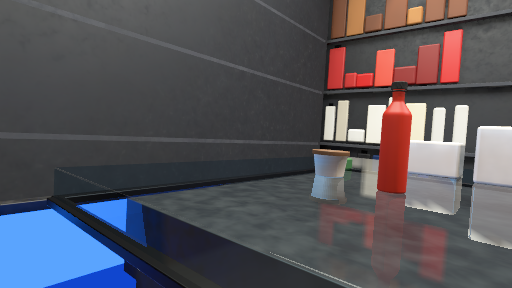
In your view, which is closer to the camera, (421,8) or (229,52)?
(229,52)

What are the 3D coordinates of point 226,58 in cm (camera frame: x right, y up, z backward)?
(-17.0, 49.4, -167.2)

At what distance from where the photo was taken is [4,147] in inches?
37.51

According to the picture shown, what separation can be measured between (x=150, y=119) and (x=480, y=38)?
2241mm

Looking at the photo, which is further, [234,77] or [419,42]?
[419,42]

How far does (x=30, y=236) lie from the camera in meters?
0.464

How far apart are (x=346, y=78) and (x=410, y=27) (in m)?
0.613

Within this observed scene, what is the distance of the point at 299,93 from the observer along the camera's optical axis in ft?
7.510

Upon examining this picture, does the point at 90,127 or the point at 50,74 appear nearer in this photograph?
the point at 50,74

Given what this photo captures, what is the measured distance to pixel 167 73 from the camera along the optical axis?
4.558 feet

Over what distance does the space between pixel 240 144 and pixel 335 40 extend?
4.961 ft

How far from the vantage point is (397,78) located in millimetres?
2329

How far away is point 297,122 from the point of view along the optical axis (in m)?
2.297

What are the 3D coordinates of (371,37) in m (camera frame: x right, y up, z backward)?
(0.990, 0.913, -2.481)

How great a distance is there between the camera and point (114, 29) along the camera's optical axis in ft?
3.904

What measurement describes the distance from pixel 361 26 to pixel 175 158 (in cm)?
202.8

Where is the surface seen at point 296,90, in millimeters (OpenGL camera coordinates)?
(315, 417, -2253)

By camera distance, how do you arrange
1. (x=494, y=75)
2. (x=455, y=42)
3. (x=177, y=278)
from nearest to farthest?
1. (x=177, y=278)
2. (x=494, y=75)
3. (x=455, y=42)

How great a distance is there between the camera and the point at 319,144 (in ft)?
8.531

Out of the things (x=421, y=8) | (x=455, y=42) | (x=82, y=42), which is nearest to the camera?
(x=82, y=42)

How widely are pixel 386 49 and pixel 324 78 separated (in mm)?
544

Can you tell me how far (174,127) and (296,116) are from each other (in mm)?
1117

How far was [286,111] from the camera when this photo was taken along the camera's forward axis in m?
2.170
